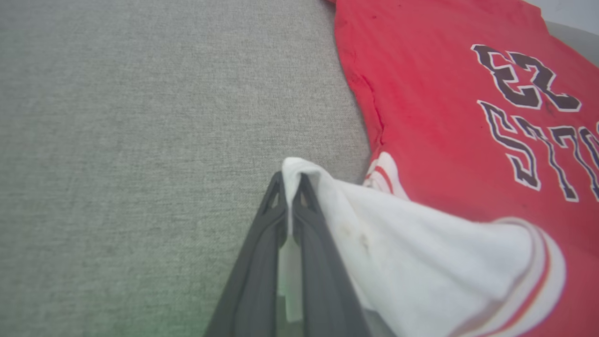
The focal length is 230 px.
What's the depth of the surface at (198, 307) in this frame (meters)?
The camera is 0.09 m from the surface at (198, 307).
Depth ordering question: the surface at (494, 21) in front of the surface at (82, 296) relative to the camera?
Nope.
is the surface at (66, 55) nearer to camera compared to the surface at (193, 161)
Nope.
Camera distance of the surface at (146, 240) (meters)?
Estimated at 0.10 m.
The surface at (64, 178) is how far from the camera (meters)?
I'd say 0.10 m.
